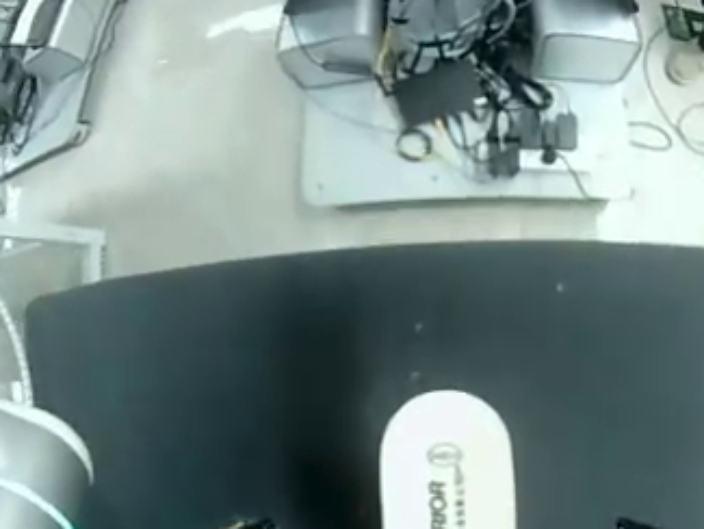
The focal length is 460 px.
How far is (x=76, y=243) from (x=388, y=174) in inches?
40.88

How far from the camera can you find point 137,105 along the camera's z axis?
4.741 ft

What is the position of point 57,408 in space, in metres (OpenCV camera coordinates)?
(-0.412, 0.161, 0.511)

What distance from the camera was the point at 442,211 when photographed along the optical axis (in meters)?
1.133

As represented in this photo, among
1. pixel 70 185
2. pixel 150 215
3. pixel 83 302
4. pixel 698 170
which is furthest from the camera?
pixel 70 185

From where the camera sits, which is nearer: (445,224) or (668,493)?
(668,493)

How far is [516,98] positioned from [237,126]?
782mm

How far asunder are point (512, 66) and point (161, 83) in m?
1.130

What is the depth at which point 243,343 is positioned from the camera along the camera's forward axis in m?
0.430

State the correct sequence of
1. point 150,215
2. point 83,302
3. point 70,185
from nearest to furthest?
point 83,302 → point 150,215 → point 70,185

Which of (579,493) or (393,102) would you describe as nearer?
(579,493)

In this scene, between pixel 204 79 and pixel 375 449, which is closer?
pixel 375 449

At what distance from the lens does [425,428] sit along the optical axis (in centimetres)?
20.7

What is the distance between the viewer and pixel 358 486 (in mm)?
387

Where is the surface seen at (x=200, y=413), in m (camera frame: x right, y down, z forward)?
(-0.162, 0.143, 0.439)

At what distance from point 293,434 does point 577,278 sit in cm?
29.3

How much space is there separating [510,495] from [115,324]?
46.1 cm

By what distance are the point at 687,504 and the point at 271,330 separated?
0.433 meters

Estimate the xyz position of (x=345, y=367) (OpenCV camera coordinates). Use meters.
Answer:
(-0.006, 0.090, 0.399)

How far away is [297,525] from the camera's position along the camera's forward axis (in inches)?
15.77

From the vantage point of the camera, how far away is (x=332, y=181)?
3.740ft

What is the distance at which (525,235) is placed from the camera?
3.538ft

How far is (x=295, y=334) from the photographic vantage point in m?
0.415
